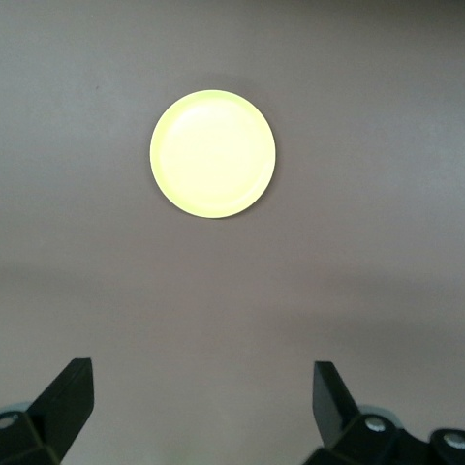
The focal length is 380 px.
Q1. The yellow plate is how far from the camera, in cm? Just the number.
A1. 56.8

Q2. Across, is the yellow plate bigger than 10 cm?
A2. yes

